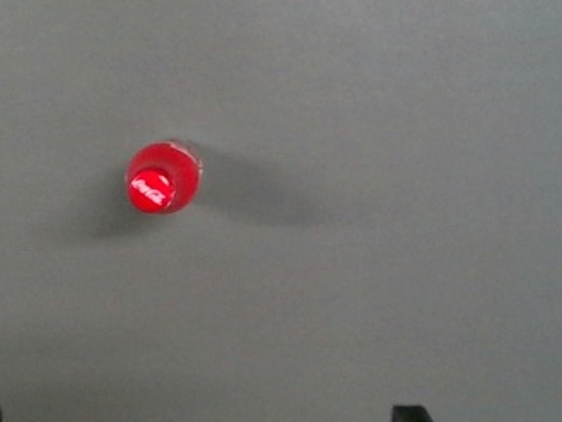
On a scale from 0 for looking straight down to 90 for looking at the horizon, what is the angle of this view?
10°
